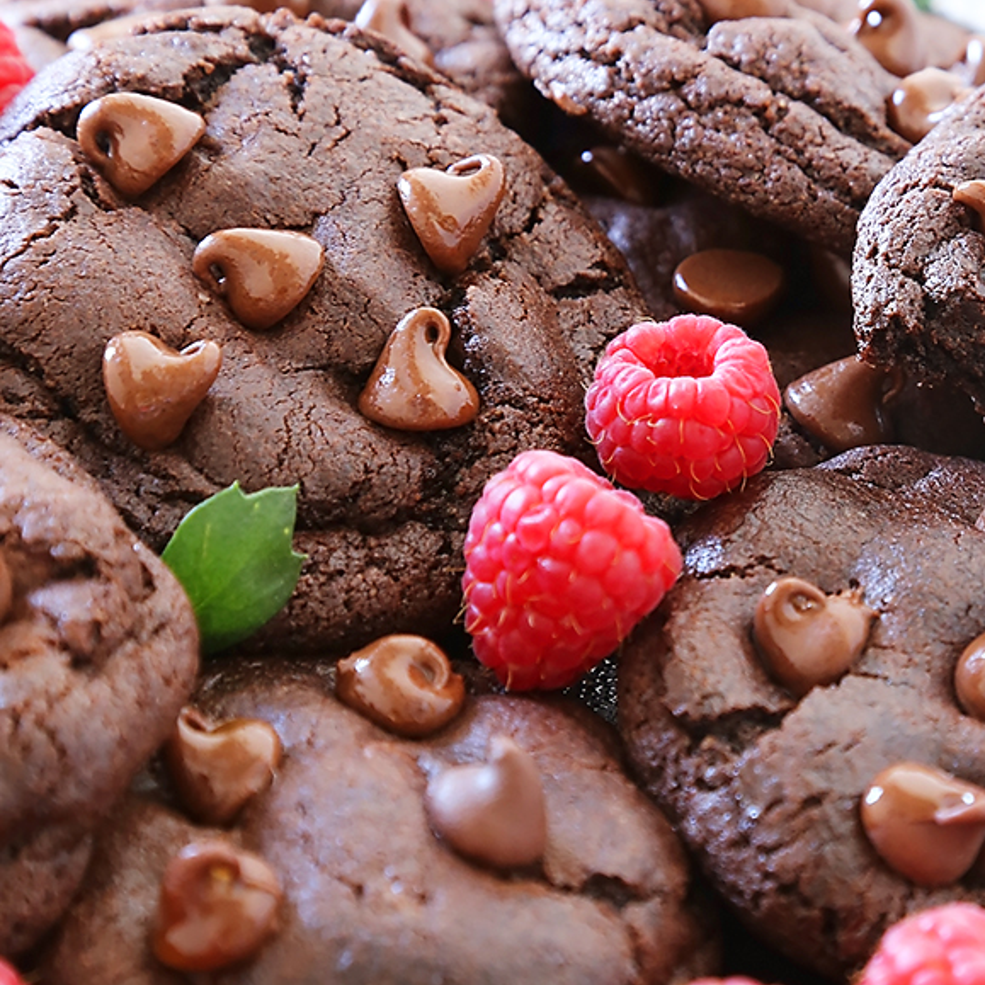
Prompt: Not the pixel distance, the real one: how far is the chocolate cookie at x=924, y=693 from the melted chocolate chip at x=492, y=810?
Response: Looks like 4.4 cm.

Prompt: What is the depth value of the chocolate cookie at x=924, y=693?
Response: It's roughly 27.4 cm from the lens.

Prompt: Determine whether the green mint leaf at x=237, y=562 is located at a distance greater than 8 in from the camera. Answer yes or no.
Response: yes

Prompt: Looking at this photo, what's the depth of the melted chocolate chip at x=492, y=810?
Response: Depth: 25.7 cm.

